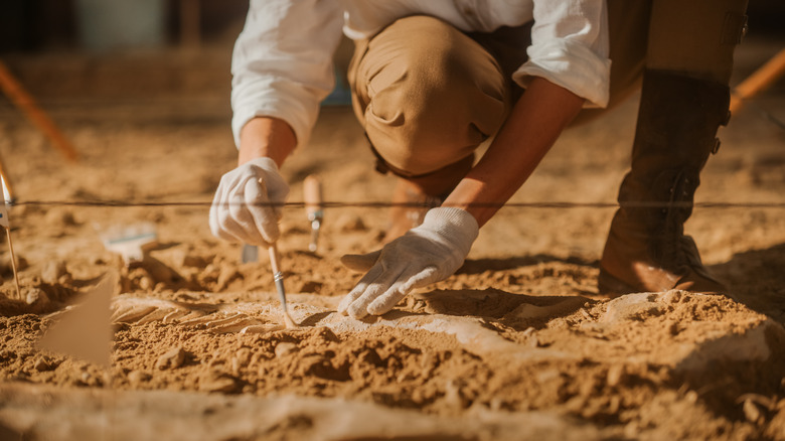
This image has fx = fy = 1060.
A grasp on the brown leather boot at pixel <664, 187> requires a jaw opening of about 0.1 meters.
